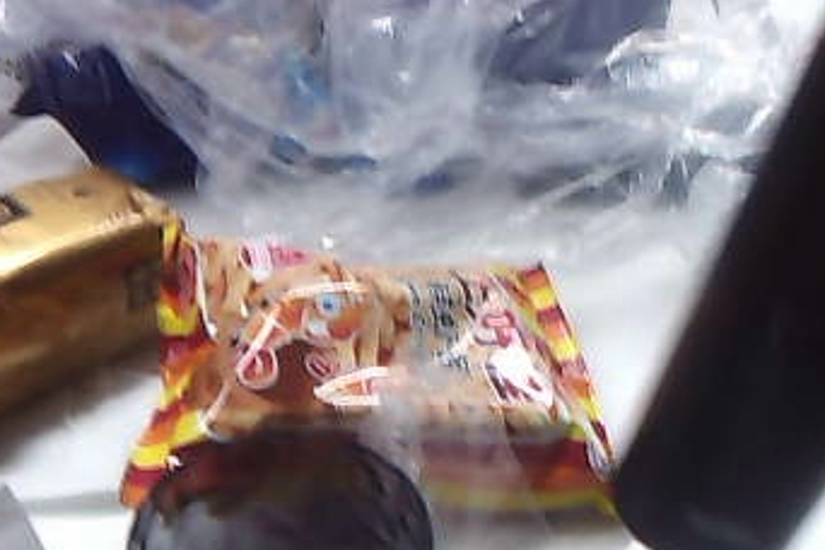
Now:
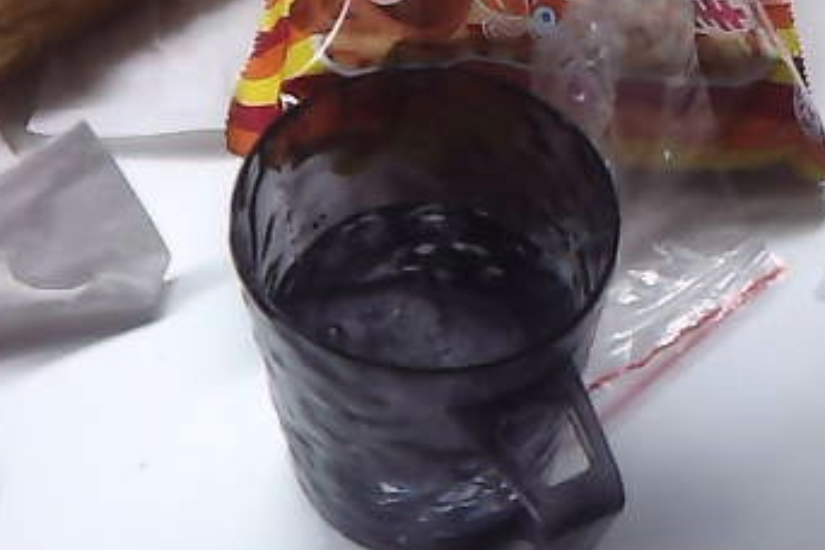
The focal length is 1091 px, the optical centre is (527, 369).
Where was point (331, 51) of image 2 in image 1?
[211, 423]
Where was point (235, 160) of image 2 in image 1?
[126, 512]
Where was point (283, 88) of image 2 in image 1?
[170, 452]
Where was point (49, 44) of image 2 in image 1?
out of view
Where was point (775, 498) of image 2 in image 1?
out of view
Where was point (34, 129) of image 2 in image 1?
out of view
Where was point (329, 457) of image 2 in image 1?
out of view
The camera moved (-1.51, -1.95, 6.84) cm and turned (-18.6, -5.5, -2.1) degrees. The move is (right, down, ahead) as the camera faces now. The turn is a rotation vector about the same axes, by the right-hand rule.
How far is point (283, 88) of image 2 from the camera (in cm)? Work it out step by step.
Same point in image 1: (170, 452)
Lens distortion: small
Corrected for the turn = (170, 452) rotated by (18.6, 5.5, 2.1) degrees = (278, 83)
Parallax in x = 278 - 283 = -5 px, too small to triangulate
Estimated depth ≈ 28.1 cm
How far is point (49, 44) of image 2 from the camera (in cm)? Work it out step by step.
Same point in image 1: out of view, so can't triangulate
Estimated depth ≈ 34.1 cm
